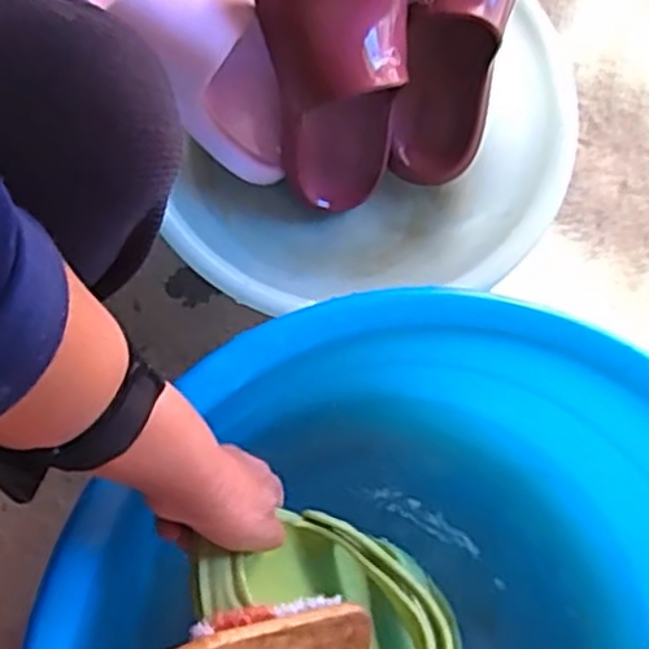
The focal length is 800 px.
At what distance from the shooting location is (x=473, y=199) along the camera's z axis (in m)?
0.661

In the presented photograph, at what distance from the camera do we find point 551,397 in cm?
55.3

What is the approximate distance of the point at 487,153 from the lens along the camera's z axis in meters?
0.649

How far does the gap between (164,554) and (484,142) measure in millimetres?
398

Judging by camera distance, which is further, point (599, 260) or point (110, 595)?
point (599, 260)

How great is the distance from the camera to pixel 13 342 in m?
0.278

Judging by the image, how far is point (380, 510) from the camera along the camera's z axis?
1.959 feet

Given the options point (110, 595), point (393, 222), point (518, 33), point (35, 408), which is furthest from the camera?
point (393, 222)

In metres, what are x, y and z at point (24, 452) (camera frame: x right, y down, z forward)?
(-0.131, 0.056, 0.340)

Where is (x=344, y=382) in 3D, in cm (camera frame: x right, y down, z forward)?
(1.2, 3.7, 54.1)

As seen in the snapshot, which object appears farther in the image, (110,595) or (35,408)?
(110,595)

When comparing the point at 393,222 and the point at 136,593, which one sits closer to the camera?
the point at 136,593

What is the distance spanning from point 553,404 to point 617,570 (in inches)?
5.09

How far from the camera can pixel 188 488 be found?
388mm

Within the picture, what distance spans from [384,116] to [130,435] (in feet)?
1.150

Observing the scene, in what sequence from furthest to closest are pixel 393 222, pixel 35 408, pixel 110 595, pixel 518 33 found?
pixel 393 222, pixel 518 33, pixel 110 595, pixel 35 408

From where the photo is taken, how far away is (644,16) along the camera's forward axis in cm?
75.2

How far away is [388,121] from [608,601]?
368 mm

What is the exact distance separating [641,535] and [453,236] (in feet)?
0.816

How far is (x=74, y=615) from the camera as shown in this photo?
0.426 m

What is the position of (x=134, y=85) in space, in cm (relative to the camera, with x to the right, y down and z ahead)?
(-7.8, -9.9, 31.6)

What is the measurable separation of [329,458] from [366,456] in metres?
0.028

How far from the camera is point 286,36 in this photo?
521 mm
